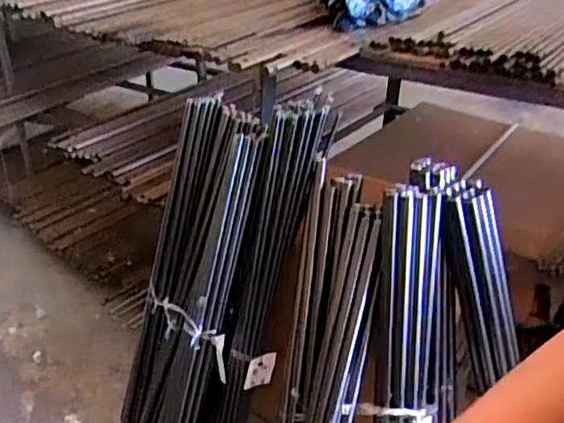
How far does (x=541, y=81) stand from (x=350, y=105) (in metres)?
1.120

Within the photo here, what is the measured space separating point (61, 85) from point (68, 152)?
34.31 inches

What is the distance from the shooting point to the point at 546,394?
370mm

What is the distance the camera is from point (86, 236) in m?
2.164

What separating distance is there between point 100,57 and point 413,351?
1.830 m

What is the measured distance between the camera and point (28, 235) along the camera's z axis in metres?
2.294

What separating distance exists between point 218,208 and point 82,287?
99.5 centimetres

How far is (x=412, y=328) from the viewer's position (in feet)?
3.940

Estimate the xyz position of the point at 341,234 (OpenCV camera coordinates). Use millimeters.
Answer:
(113, 49, 1229)

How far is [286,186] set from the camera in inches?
51.59

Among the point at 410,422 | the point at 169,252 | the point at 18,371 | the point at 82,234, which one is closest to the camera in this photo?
the point at 410,422

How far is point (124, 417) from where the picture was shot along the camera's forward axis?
1.552 m

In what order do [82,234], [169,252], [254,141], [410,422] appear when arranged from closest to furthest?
1. [410,422]
2. [254,141]
3. [169,252]
4. [82,234]

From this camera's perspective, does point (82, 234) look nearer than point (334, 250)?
No

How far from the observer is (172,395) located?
143.7 cm

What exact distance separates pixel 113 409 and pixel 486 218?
3.632ft

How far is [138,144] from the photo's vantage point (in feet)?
6.232

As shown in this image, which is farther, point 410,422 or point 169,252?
point 169,252

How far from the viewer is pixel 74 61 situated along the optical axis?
247.6 cm

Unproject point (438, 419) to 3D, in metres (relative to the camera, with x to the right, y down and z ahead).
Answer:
(0.297, 0.400, 1.167)

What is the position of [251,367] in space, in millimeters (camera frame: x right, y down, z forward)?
(-70, 361, 1370)

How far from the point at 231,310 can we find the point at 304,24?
80.8cm

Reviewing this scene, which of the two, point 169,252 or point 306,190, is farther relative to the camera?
point 169,252
